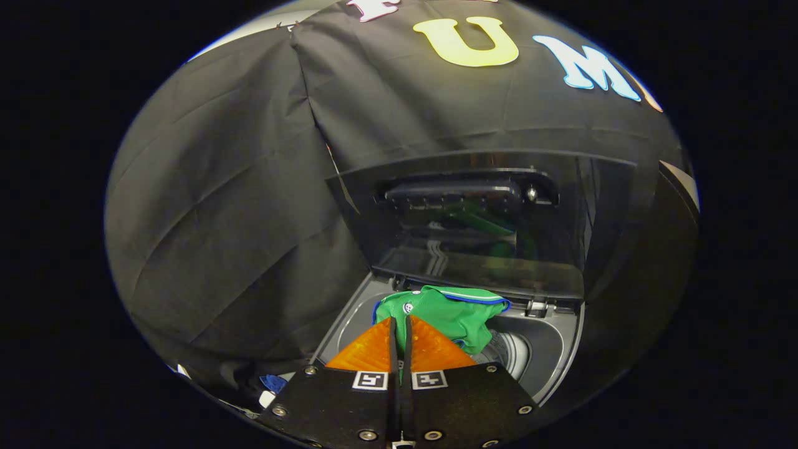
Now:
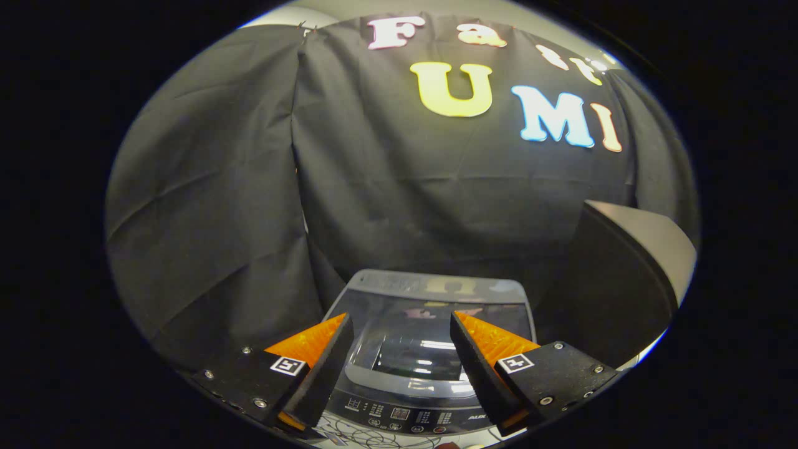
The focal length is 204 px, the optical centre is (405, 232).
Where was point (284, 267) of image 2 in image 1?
[333, 243]
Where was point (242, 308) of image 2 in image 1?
[293, 286]
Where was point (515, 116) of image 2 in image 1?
[551, 63]
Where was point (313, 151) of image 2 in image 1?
[340, 126]
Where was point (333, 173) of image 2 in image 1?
[366, 143]
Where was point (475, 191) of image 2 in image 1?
[527, 146]
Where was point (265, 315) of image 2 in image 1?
[317, 290]
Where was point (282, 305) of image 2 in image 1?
[334, 279]
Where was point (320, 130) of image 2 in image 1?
[341, 104]
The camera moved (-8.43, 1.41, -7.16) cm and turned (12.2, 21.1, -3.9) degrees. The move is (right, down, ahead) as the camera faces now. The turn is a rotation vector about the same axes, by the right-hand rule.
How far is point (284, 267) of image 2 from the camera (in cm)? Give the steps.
Match in image 1: (333, 243)
Lens distortion: too large to triangulate
Depth by eye ≈ 63.0 cm
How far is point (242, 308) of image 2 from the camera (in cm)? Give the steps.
Match in image 1: (293, 286)
Lens distortion: too large to triangulate
Depth by eye ≈ 47.2 cm
